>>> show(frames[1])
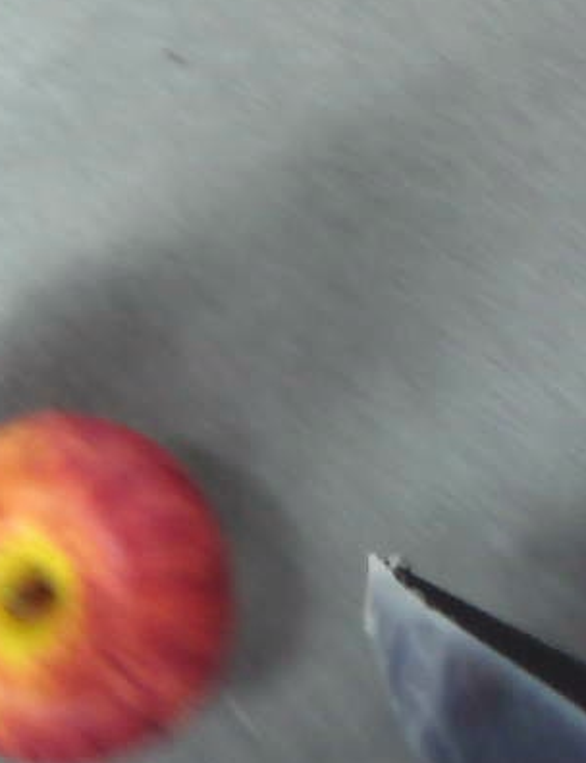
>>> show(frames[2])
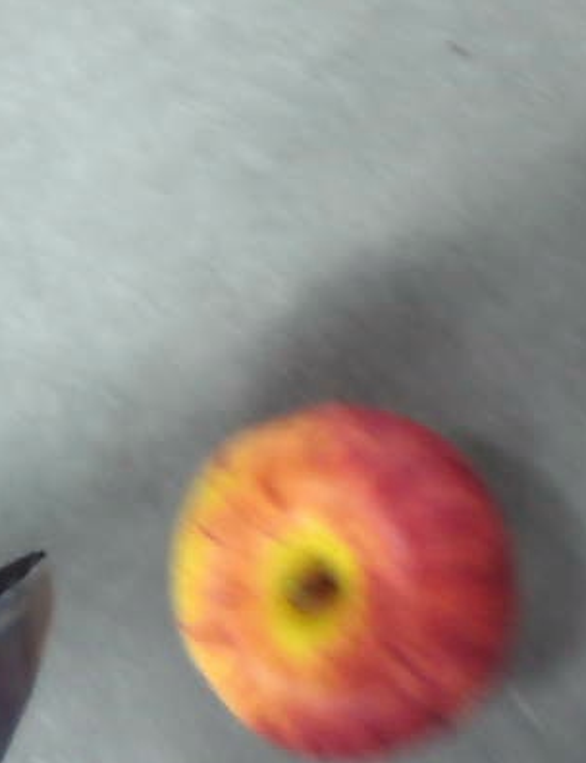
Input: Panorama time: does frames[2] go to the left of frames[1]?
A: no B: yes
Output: B: yes
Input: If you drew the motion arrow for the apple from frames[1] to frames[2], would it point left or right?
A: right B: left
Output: A: right
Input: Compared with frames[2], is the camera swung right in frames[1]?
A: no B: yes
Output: B: yes
